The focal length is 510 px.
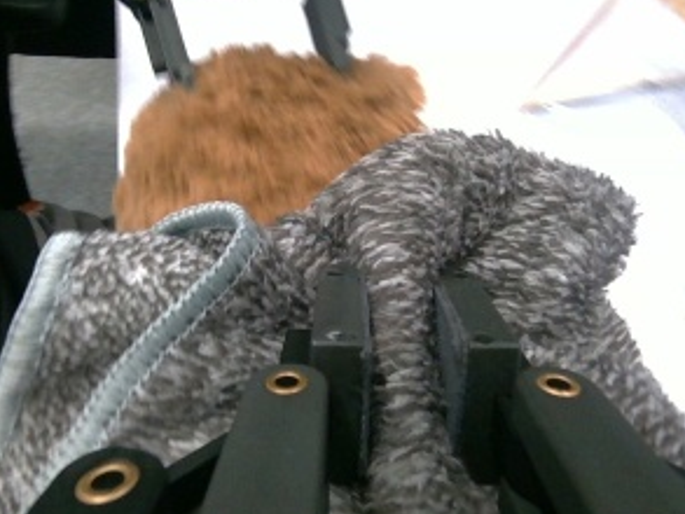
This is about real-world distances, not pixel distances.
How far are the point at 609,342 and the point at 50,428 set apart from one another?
0.110 meters

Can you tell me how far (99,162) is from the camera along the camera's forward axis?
1.287 meters

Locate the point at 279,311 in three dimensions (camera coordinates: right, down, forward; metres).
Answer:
(-0.013, 0.012, 0.108)

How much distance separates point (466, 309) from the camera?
0.280ft

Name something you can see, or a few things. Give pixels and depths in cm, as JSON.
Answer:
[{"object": "grey towel", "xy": [499, 239], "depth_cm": 12.3}]

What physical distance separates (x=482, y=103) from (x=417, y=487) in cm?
35.3

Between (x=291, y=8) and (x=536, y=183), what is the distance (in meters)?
0.402

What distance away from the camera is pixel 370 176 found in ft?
0.414

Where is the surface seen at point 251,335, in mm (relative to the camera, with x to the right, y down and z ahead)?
(-18, 16, 102)

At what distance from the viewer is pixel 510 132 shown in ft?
1.192

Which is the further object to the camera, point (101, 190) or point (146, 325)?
point (101, 190)

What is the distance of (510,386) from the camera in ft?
0.246

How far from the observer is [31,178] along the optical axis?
124.1cm

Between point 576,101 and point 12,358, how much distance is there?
404 millimetres

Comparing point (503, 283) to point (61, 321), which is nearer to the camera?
point (61, 321)

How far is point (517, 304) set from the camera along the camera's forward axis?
0.359ft

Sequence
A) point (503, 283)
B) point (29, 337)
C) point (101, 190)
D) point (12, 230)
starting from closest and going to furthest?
point (29, 337), point (503, 283), point (12, 230), point (101, 190)

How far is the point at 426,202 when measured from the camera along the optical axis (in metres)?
0.114
